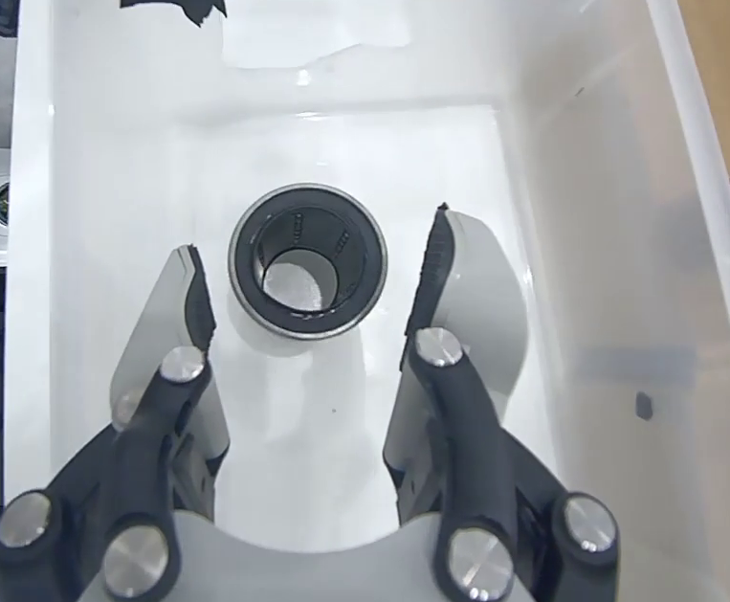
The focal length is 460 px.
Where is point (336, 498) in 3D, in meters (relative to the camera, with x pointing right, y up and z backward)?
(-0.014, -0.086, -0.209)

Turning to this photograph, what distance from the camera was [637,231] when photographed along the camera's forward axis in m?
0.165

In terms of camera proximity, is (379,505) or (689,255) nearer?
(689,255)

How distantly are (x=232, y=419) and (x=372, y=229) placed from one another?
11.1cm

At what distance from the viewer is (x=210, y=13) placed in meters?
0.144

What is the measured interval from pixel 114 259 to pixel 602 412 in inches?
8.61

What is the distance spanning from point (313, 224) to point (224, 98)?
91mm

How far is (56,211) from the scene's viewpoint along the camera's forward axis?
0.127m

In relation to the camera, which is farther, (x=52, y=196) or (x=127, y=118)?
(x=127, y=118)

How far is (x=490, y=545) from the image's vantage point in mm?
63

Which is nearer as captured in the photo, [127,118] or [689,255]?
[689,255]

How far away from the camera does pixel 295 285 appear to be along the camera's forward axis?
0.687 ft

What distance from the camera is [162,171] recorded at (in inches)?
8.04

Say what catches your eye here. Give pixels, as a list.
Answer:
- black ring bearing (310, 263)
- clear plastic bin (699, 117)

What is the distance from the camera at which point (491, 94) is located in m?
0.228

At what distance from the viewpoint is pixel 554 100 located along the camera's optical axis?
0.660 feet

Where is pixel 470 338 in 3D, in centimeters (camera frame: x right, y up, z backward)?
(2.2, -0.8, -10.2)

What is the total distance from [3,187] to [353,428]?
0.430 meters
